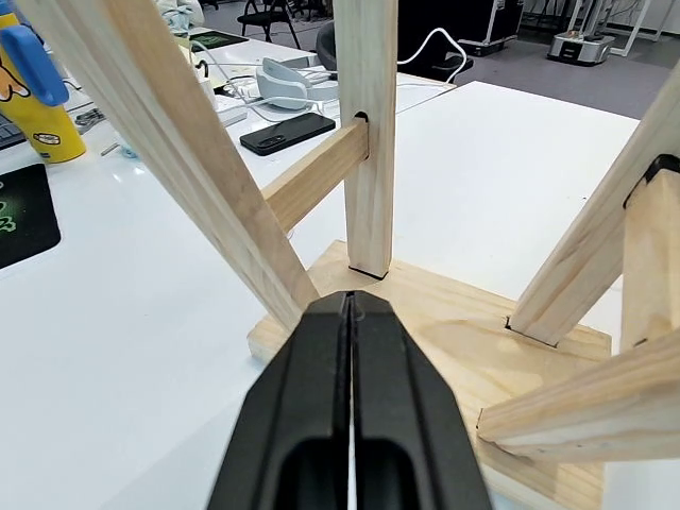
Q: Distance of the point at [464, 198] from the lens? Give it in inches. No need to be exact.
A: Looks like 16in.
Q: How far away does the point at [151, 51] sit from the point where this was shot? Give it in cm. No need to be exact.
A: It's 8cm away.
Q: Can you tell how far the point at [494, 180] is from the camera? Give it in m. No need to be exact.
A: The point at [494, 180] sits about 0.43m away.
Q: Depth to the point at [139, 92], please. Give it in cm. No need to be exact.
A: Around 9cm.
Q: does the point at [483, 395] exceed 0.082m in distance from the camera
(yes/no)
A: Yes.
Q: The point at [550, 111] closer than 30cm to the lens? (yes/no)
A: No.
